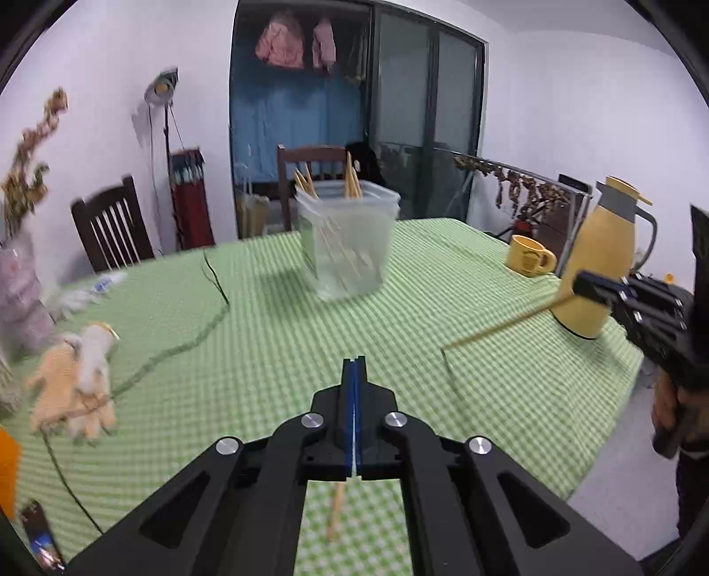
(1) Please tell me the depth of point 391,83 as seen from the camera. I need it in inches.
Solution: 68.6 inches
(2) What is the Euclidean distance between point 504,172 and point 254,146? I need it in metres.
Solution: 2.574 metres
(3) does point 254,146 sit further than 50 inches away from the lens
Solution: Yep
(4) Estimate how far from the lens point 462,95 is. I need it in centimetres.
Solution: 193.5 centimetres
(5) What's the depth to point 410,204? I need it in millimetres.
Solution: 2512 millimetres
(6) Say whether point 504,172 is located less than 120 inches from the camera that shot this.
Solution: Yep
